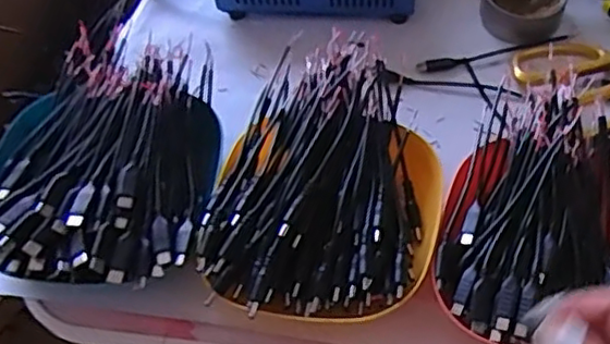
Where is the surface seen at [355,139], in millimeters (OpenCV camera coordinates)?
(32, -20, 422)

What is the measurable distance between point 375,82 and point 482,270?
0.145m

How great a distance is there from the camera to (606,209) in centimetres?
38.9

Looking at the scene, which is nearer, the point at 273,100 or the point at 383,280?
the point at 383,280

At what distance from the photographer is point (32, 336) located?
600mm

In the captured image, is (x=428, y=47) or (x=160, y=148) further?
(x=428, y=47)

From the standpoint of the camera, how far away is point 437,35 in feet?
1.711

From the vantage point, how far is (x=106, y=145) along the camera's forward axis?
0.442m

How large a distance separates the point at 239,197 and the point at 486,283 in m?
0.152

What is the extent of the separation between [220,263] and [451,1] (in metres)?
0.288

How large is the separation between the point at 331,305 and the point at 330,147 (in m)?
0.095

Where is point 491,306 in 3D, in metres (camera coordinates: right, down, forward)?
(0.102, 0.074, 0.363)

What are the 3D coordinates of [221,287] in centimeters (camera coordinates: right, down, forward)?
(-4.5, 6.4, 38.9)

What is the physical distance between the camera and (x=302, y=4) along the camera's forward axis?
530mm

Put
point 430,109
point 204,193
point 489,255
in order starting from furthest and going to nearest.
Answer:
point 430,109
point 204,193
point 489,255

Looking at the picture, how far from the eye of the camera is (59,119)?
0.460 meters

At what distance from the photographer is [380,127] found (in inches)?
17.01

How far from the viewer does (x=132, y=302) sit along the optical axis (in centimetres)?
42.0

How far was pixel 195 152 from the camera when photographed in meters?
0.444

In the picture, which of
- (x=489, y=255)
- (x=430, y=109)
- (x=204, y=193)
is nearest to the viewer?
(x=489, y=255)

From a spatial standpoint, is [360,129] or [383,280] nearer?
[383,280]

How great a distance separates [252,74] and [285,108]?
80mm

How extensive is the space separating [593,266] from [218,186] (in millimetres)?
225
